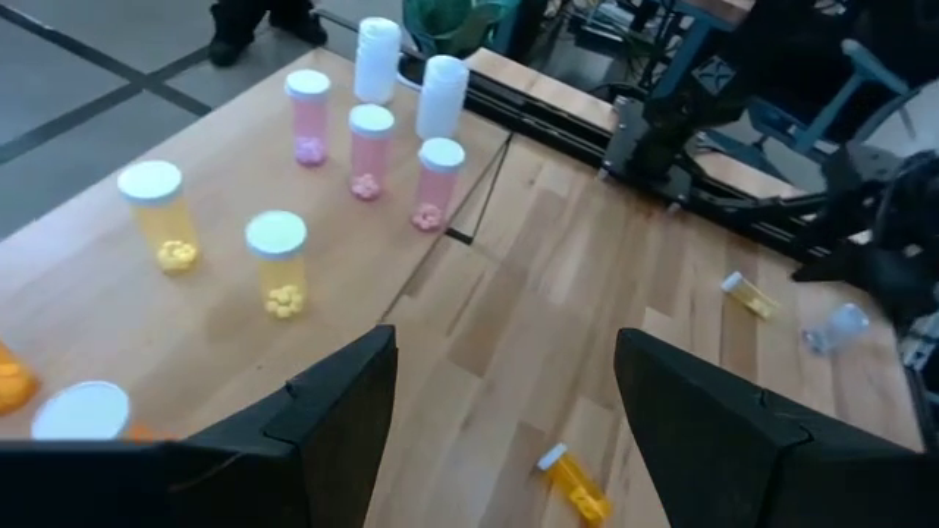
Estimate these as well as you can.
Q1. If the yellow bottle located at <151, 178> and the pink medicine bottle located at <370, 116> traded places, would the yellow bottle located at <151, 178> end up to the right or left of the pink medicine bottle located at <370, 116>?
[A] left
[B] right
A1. [B] right

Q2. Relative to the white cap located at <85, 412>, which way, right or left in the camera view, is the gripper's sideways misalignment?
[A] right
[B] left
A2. [A] right

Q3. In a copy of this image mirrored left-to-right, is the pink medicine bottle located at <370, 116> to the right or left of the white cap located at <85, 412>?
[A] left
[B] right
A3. [A] left

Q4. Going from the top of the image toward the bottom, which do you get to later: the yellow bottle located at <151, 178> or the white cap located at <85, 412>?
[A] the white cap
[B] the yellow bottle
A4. [A] the white cap

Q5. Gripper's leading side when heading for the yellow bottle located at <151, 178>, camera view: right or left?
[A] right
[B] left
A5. [B] left

